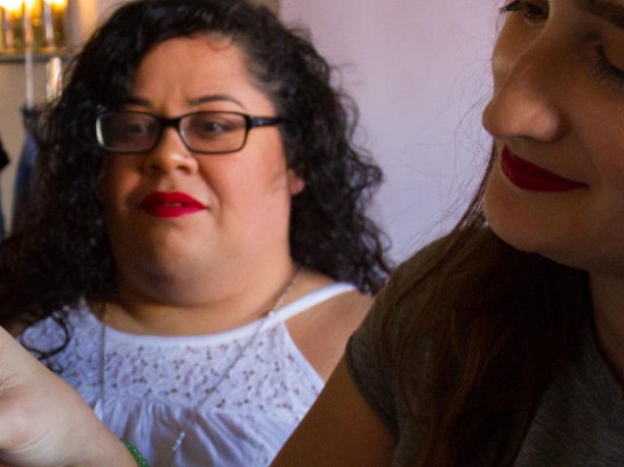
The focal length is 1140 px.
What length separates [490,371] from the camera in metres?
1.02

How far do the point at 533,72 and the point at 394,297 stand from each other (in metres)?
0.36

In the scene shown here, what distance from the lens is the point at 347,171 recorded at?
205 centimetres

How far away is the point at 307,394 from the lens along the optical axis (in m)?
1.71

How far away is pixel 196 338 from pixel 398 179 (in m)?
0.95

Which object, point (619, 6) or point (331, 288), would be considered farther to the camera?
point (331, 288)

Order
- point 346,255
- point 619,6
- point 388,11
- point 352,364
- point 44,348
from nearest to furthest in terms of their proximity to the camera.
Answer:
point 619,6
point 352,364
point 44,348
point 346,255
point 388,11

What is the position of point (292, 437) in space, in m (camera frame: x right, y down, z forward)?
(-0.02, 0.21, 1.16)

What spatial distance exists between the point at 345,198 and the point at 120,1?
1.36 m

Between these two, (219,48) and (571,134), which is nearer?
(571,134)

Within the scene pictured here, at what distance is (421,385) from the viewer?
1.07 meters

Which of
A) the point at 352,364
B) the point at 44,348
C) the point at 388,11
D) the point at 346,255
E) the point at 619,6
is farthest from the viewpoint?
the point at 388,11

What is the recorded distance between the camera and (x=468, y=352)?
1.03 metres

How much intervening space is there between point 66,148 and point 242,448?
0.59m

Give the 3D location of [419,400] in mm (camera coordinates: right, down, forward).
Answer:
(98, 154, 1059)

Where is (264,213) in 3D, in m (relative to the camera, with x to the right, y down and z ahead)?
(-0.08, -0.03, 1.82)

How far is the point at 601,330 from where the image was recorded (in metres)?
0.98

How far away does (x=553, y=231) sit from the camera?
33.2 inches

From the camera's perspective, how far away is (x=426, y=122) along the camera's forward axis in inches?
98.9

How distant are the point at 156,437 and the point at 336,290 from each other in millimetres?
429

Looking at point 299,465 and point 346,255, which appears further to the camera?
point 346,255

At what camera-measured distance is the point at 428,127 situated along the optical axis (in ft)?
8.25

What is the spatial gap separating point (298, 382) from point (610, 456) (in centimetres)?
84
